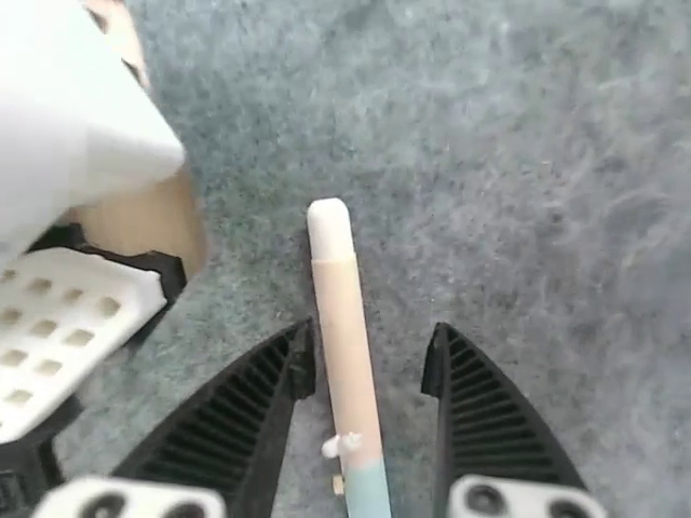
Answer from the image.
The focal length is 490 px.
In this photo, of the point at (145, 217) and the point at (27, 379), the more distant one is the point at (145, 217).
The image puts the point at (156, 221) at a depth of 147 mm.
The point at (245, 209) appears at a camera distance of 140 mm.
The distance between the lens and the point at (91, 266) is 132 mm.
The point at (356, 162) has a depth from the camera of 140 mm.
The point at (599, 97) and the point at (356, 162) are 71 mm apart.
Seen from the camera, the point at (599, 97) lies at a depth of 140 mm.
